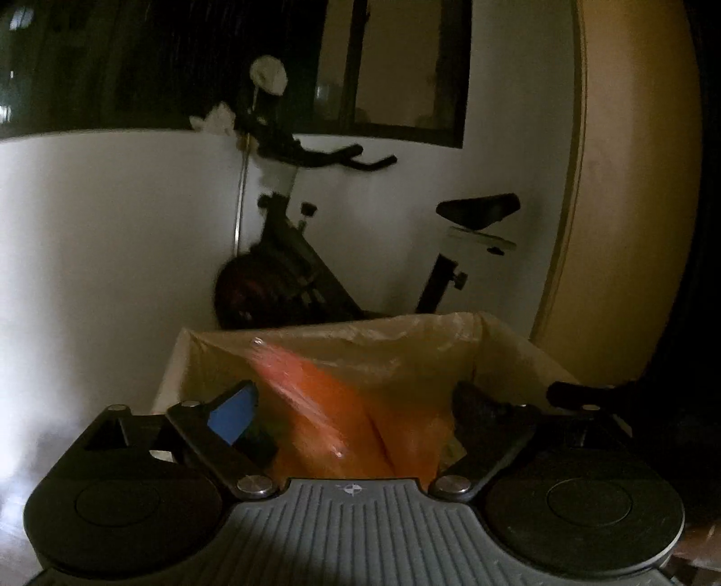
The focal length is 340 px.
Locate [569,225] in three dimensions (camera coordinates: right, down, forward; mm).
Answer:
(396, -145, 527)

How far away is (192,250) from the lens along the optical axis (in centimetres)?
119.3

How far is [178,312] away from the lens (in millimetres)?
1187

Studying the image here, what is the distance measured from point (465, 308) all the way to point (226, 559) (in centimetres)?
104.4

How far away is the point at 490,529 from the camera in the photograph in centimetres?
4.6

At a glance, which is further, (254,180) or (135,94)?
(254,180)

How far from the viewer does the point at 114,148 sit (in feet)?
2.45

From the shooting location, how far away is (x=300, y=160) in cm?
81.5

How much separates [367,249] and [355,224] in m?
0.10

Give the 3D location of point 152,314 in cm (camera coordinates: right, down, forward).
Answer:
(-74.8, 4.4, 106.3)

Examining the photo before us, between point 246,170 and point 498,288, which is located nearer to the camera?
point 498,288

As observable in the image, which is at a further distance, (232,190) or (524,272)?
(232,190)

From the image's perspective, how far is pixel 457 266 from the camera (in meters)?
0.94

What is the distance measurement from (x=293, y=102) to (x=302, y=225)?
27.97 inches

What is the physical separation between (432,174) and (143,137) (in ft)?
3.29

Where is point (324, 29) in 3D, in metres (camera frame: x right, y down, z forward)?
(-0.154, -1.265, 1.169)

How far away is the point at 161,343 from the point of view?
3.680 ft

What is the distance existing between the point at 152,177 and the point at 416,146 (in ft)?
3.04

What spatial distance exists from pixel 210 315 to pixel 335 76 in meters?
1.18

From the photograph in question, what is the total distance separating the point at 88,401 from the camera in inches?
32.42

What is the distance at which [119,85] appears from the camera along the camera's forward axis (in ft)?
2.46
